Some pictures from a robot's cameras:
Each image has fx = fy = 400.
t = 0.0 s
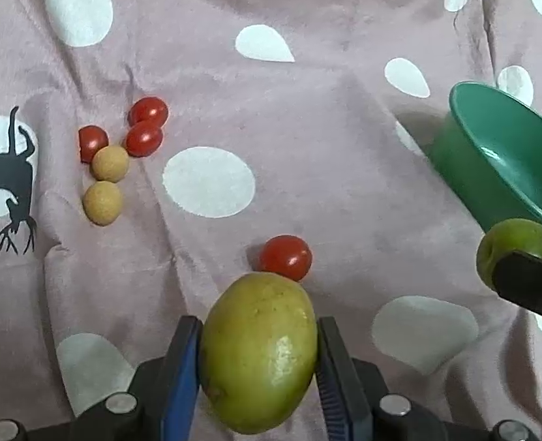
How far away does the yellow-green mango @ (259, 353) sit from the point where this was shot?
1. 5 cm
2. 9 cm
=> 2
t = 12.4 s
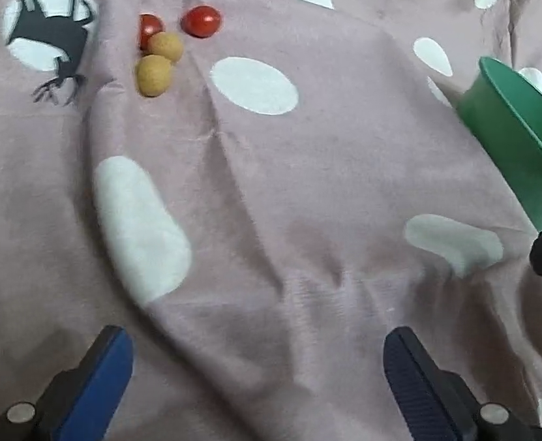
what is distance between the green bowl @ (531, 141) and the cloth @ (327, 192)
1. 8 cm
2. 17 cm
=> 2
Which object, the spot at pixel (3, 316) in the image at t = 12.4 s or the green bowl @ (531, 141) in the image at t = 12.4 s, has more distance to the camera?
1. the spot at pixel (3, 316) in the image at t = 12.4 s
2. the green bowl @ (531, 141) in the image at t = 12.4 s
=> 2
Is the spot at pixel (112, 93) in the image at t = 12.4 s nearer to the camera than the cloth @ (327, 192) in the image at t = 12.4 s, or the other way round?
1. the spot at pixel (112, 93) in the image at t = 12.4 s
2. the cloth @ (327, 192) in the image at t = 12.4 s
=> 1
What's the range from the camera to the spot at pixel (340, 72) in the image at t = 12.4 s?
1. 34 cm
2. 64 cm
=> 1
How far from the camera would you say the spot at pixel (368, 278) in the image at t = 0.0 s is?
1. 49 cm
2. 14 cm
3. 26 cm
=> 3
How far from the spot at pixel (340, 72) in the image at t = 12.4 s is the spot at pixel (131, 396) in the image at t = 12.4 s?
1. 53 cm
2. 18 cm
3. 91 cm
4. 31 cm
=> 4
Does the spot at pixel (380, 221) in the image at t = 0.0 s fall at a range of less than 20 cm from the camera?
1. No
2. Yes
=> 1
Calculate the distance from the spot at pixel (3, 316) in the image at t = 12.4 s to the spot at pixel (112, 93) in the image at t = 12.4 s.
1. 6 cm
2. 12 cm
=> 2
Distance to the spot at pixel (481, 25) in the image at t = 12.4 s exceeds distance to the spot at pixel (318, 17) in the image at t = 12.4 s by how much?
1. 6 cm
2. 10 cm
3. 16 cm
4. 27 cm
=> 3
